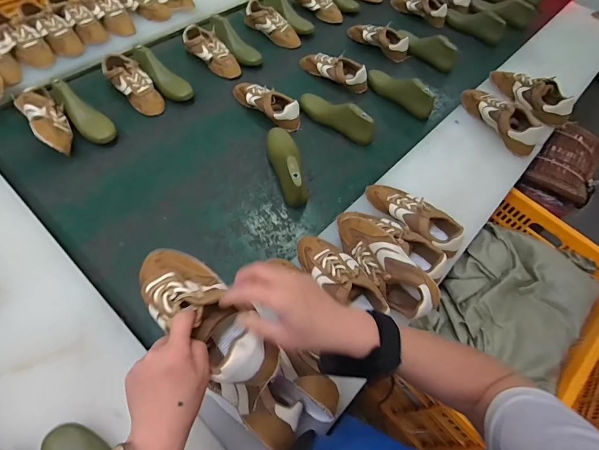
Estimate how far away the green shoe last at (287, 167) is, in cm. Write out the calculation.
Edges: (272, 128), (303, 205)
Actual size across the view ~ 19.8 cm
Size in pixels = sqrt((303 - 272)**2 + (205 - 128)**2) = 83 px
Focal length ~ 350 px
Distance = focal length * actual size / size in pixels = 350 * 19.8 / 83 = 83.5 cm
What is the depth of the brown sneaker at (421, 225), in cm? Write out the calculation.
Edges: (370, 185), (460, 246)
Actual size across the view ~ 23.0 cm
Size in pixels = sqrt((460 - 370)**2 + (246 - 185)**2) = 109 px
Distance = focal length * actual size / size in pixels = 350 * 23.0 / 109 = 73.9 cm
